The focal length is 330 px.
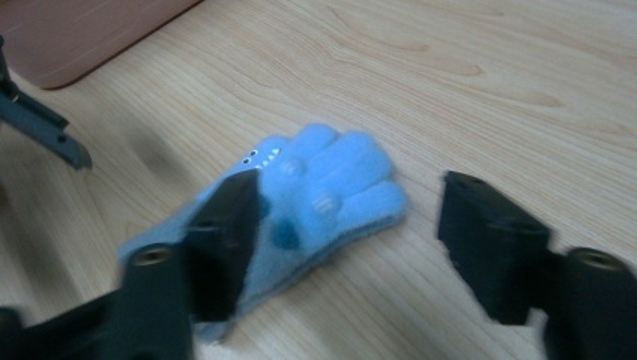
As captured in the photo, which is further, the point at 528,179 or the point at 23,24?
the point at 23,24

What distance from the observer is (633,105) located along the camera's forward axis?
188 mm

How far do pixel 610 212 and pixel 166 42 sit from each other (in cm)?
33.1

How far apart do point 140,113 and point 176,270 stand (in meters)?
0.216

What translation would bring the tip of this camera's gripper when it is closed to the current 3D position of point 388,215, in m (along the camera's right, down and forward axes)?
(0.027, 0.011, 0.052)

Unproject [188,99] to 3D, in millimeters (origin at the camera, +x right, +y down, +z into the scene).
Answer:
(-96, -59, 242)

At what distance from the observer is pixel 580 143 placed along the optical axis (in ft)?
0.590

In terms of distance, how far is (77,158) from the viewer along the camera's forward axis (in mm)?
137

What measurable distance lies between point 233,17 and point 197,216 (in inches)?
10.47

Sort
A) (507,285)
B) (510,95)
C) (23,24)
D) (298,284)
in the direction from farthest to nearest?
(23,24) → (510,95) → (298,284) → (507,285)

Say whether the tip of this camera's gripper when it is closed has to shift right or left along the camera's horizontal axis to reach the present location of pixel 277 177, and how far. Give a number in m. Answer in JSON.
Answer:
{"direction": "left", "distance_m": 0.030}

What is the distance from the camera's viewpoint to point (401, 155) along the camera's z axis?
19.2 cm

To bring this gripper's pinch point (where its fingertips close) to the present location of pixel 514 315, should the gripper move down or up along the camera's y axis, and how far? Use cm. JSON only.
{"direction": "down", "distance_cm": 2.5}

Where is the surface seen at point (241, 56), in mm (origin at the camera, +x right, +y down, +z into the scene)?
(-61, -98, 259)

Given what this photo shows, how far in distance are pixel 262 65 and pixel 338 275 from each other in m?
0.170

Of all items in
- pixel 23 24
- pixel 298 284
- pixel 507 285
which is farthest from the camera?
pixel 23 24

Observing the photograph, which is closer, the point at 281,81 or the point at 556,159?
the point at 556,159

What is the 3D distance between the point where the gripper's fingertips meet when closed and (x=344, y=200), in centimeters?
5.6

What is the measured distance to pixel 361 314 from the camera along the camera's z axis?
0.495 feet

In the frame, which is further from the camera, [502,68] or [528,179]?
[502,68]

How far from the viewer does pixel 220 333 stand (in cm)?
15.4

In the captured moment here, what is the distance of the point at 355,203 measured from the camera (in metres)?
0.166

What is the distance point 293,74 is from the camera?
9.46 inches

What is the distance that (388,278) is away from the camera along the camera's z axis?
15.7 cm

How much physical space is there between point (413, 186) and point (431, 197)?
1.1 centimetres

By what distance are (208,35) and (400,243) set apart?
23.8cm

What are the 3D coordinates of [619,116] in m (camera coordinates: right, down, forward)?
(0.172, -0.036, 0.185)
